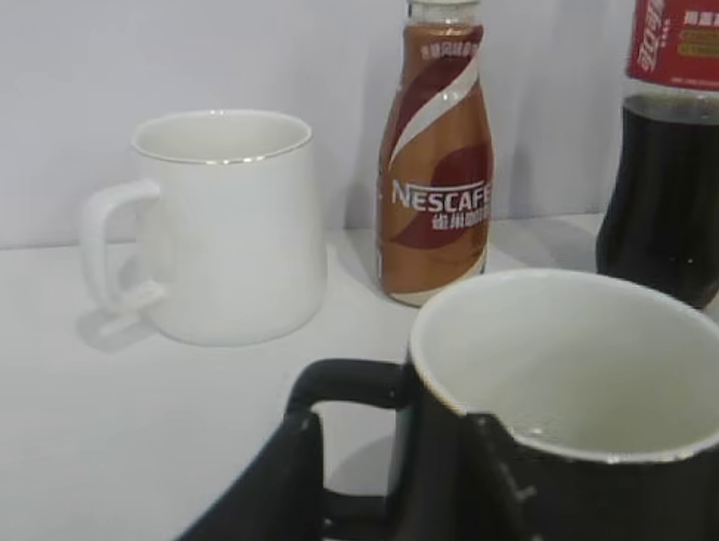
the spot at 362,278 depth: 38.8 cm.
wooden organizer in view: No.
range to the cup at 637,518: 14.1 cm.
